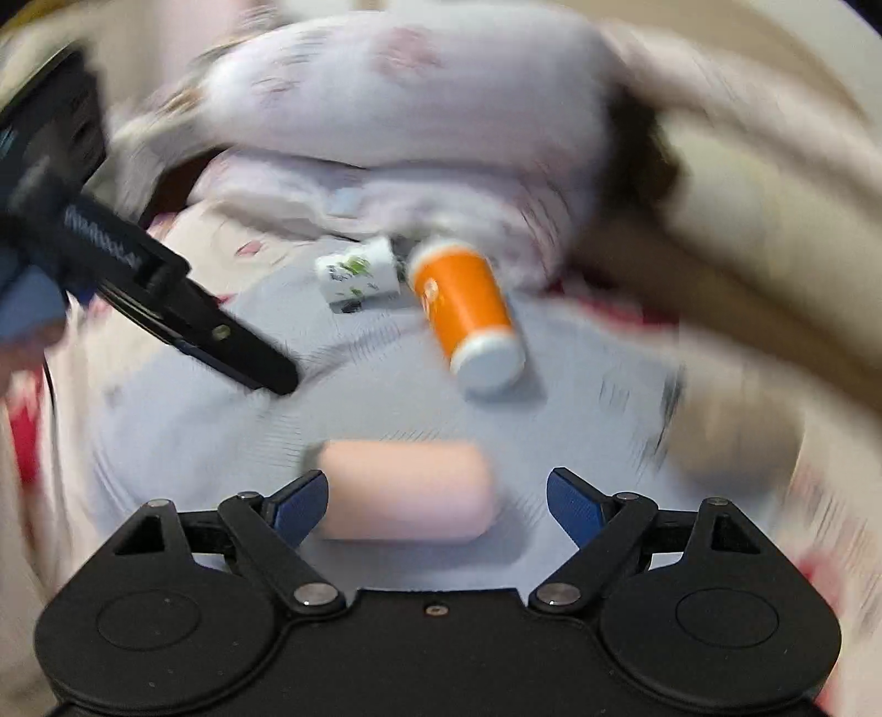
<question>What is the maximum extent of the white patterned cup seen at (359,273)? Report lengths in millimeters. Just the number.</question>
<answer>85</answer>
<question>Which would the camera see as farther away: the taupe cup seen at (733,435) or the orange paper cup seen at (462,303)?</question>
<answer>orange paper cup</answer>
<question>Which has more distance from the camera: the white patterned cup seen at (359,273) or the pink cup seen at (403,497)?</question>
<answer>white patterned cup</answer>
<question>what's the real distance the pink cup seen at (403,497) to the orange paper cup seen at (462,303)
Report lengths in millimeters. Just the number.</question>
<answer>182</answer>
